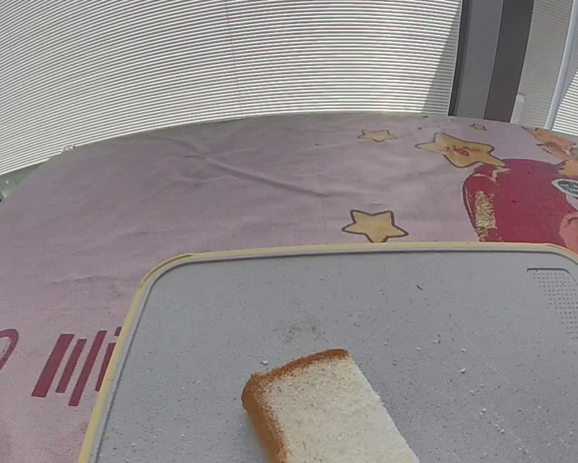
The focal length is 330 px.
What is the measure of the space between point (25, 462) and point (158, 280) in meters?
0.110

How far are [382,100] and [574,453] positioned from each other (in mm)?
774

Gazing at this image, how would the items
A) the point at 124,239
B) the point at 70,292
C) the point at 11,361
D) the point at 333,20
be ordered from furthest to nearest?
1. the point at 333,20
2. the point at 124,239
3. the point at 70,292
4. the point at 11,361

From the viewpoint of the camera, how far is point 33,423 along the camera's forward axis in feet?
0.342

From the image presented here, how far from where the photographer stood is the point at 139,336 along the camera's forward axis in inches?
5.41

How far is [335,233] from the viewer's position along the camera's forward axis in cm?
19.7

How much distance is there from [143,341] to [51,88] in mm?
931

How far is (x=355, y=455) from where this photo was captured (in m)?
0.077

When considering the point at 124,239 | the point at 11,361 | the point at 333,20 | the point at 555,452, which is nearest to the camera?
the point at 555,452

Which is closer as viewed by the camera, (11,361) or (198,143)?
(11,361)

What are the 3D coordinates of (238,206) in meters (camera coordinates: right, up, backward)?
(-0.034, 0.018, -0.232)

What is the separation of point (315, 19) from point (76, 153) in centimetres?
53.3

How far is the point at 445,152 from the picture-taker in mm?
302

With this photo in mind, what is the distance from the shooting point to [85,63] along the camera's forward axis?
0.715m

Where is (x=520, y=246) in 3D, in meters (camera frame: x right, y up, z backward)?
(0.139, -0.002, -0.178)

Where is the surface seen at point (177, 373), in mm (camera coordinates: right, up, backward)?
(-46, -56, -120)

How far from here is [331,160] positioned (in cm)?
28.7

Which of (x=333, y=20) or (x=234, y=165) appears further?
(x=333, y=20)

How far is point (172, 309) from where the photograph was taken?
150 mm

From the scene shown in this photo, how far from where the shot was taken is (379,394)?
0.354 feet

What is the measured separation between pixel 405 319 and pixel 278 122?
30.6cm

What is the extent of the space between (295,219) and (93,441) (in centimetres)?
16.3

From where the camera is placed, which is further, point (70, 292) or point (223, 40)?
point (223, 40)
